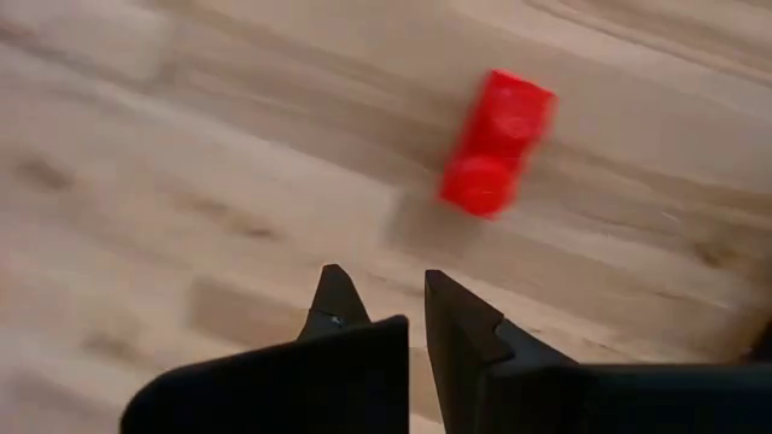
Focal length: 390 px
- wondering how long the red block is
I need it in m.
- 0.060 m.
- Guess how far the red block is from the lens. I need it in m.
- 0.166 m.
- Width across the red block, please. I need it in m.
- 0.029 m.
